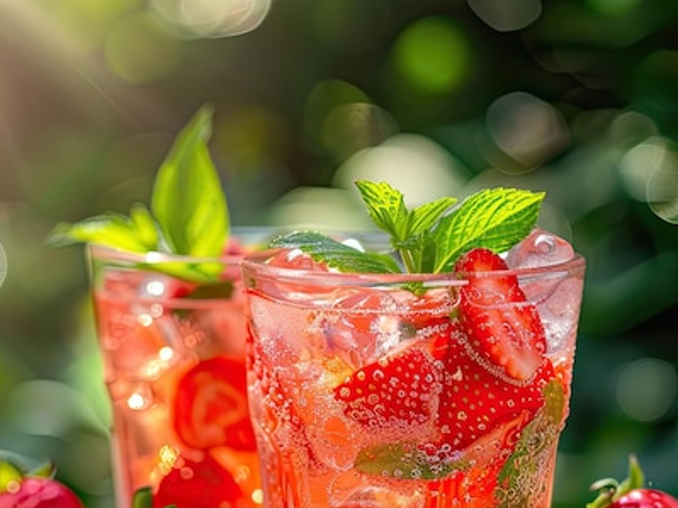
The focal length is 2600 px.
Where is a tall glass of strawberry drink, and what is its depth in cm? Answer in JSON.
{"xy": [410, 444], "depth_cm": 62.6}
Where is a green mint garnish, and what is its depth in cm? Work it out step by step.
Position in the image: (425, 231)
Edge pixels: (272, 245), (537, 214)
Size in pixels = √((537 − 272)² + (245 − 214)²) = 267 px
Physical size ≈ 6.5 cm
Depth = focal length × physical size / size in pixels = 2600 × 6.5 / 267 = 63.3 cm
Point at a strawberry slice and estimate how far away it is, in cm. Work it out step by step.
Position in the image: (500, 315)
Edge pixels: (469, 252), (529, 379)
Size in pixels = √((529 − 469)² + (379 − 252)²) = 140 px
Physical size ≈ 3.4 cm
Depth = focal length × physical size / size in pixels = 2600 × 3.4 / 140 = 63.1 cm
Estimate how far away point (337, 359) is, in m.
0.631
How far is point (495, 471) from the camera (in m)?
0.634
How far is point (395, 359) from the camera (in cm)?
62.3
